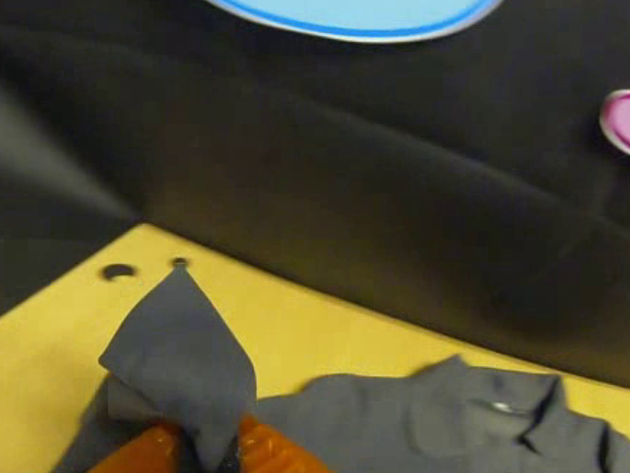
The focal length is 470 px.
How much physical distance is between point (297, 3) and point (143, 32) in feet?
0.513

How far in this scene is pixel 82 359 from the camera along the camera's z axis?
14.79 inches

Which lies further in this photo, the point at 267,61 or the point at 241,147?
the point at 241,147

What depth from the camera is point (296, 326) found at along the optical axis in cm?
50.4

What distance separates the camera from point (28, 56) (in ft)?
1.354

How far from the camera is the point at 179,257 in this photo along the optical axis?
567 mm

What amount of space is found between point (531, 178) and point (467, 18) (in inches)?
6.32

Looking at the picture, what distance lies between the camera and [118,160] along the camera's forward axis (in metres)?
0.500

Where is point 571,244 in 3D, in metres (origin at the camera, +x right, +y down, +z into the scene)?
(0.253, 0.011, 0.402)

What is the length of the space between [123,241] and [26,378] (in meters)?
0.272

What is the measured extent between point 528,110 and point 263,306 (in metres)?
0.361

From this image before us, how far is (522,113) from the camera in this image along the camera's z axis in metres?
0.339

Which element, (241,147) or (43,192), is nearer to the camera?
(241,147)

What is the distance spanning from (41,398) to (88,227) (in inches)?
12.56

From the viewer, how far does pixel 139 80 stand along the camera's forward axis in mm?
410

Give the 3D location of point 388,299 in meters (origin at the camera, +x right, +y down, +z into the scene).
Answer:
(0.088, 0.083, 0.535)

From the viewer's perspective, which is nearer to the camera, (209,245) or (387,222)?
(387,222)

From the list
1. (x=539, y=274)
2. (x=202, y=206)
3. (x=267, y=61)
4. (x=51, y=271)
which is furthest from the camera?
(x=51, y=271)

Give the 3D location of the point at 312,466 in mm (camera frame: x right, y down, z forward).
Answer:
(3, 71, 113)

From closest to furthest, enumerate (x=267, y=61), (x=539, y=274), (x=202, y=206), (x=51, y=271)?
(x=267, y=61) < (x=539, y=274) < (x=202, y=206) < (x=51, y=271)

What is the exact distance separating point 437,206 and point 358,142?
101mm

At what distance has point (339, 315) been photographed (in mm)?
541

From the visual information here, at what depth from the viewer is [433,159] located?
390mm
